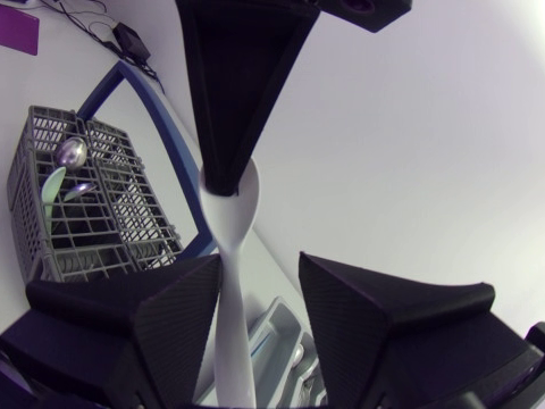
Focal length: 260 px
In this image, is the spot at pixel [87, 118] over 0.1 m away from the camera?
yes
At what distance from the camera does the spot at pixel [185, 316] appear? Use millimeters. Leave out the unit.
81
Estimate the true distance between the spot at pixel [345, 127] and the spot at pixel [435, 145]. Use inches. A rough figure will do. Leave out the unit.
11
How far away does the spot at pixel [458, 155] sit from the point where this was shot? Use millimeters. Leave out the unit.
585
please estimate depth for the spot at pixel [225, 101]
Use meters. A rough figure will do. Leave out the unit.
0.09
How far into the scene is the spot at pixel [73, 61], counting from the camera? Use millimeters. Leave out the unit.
440
